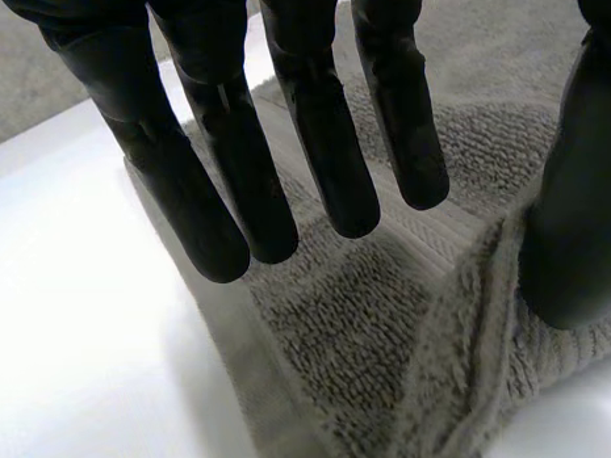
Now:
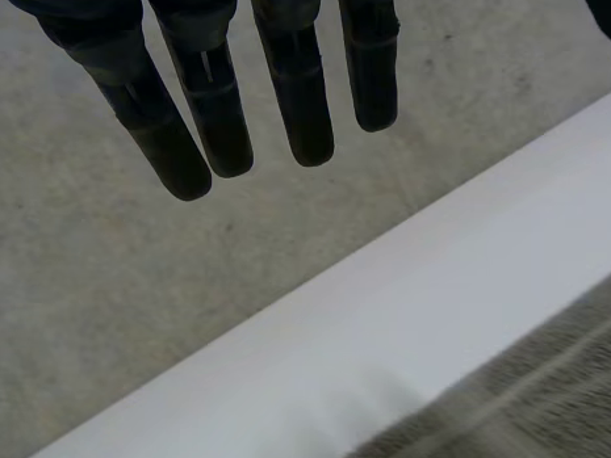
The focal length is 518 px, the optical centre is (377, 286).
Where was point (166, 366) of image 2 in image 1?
out of view
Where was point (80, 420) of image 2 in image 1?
out of view
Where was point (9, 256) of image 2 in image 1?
out of view
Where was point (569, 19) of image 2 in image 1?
out of view
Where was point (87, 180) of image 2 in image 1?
out of view
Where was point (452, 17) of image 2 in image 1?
out of view
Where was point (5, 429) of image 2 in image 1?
out of view
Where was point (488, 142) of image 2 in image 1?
out of view
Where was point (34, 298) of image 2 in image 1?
out of view
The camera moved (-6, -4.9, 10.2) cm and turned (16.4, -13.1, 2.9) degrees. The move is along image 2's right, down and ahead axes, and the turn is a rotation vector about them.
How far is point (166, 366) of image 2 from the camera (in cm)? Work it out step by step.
Match in image 1: out of view, so can't triangulate
Depth ≈ 57.8 cm
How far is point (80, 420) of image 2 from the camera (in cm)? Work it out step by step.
Match in image 1: out of view, so can't triangulate
Depth ≈ 55.8 cm
